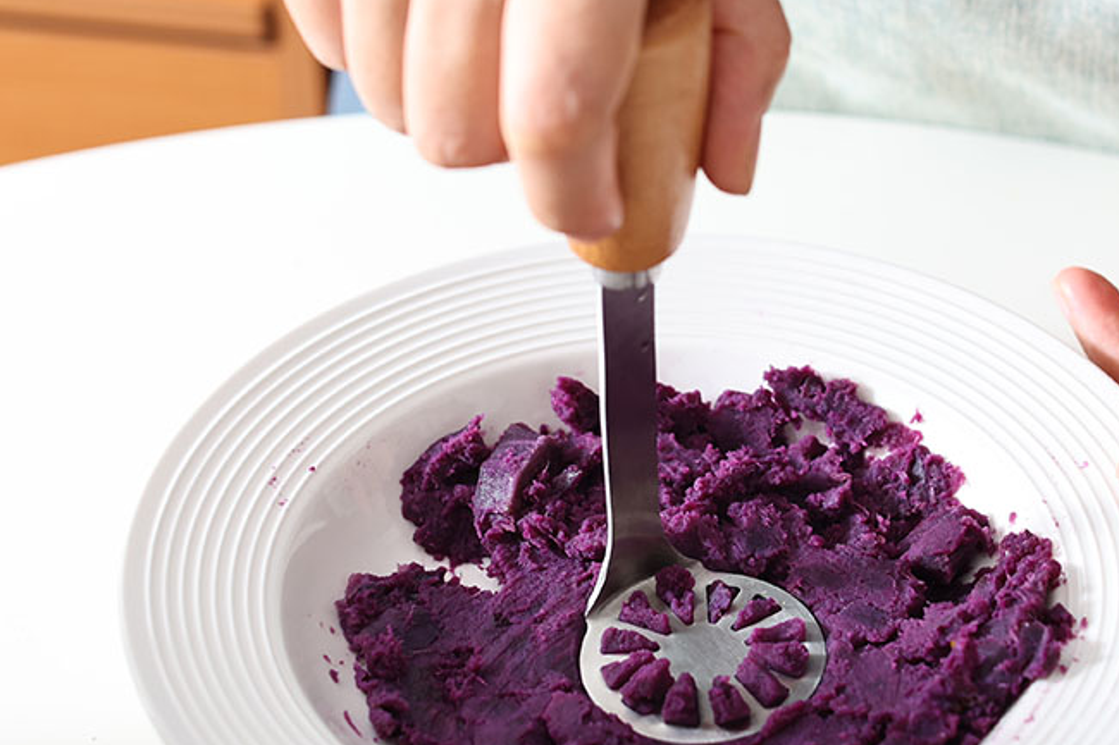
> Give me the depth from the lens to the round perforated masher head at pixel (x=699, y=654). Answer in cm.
The depth is 63.3 cm.
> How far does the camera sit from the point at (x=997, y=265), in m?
The depth is 0.783 m.
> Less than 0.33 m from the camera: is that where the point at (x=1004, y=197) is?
no
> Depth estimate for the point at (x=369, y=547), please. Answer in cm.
That's 67.5 cm.
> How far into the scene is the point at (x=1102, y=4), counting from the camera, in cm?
Roughly 83.5 cm from the viewpoint.
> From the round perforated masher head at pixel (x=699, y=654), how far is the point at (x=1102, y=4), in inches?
Best guess: 12.1 in.
